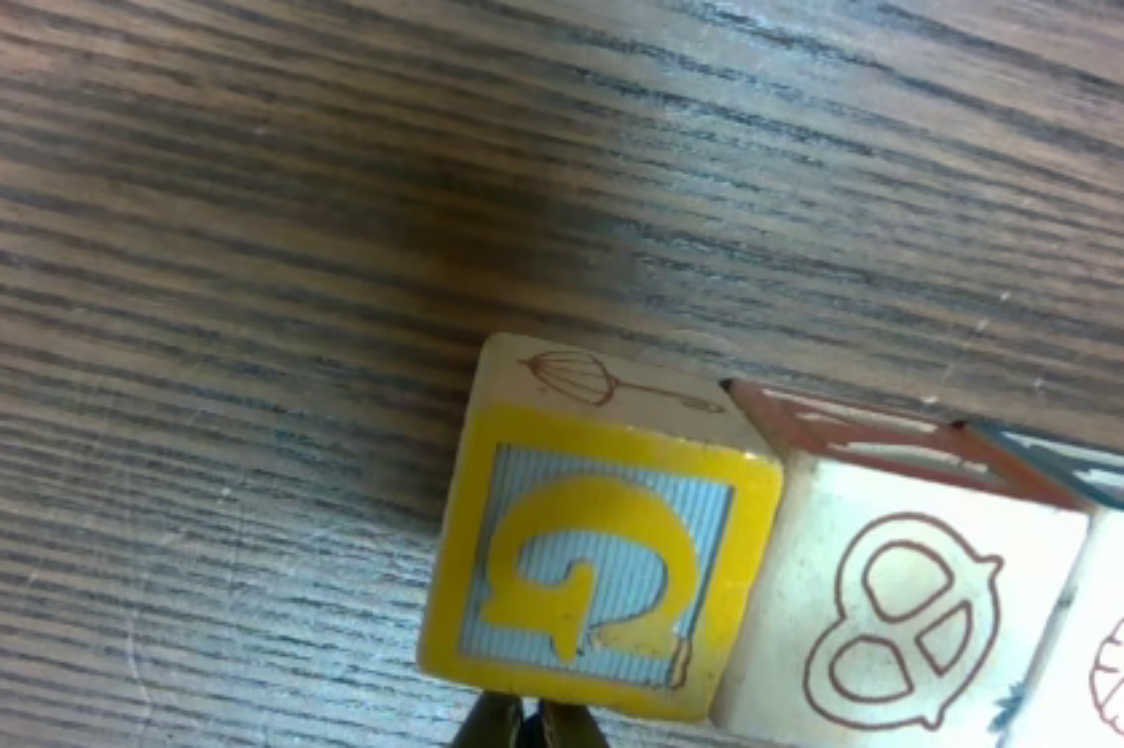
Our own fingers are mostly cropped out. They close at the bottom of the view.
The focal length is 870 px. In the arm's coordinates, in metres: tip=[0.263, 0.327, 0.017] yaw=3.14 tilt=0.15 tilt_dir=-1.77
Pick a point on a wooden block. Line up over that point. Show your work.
Wooden block: at (615, 486)
Where the gripper would land: (520, 625)
Offset right in the picture ≈ 0.008 m
Offset up in the picture ≈ 0.031 m
Picture right, in the arm's axes = (cos(yaw), sin(yaw)) = (cos(3.14), sin(3.14)) = (-1.000, 0.002)
Picture up, in the arm's axes = (-sin(yaw), cos(yaw)) = (-0.002, -1.000)
Move = offset right * picture right + offset up * picture up = 0.008 * (-1.000, 0.002) + 0.031 * (-0.002, -1.000) = (-0.008, -0.031) m
Goal = tip + move = (0.263, 0.327) + (-0.008, -0.031) = (0.255, 0.296) m
Length of the move = sqrt((-0.008)^2 + (-0.031)^2) = 0.032 m
Lined up already (within 0.02 m)? 0.032 >= 0.02, so no
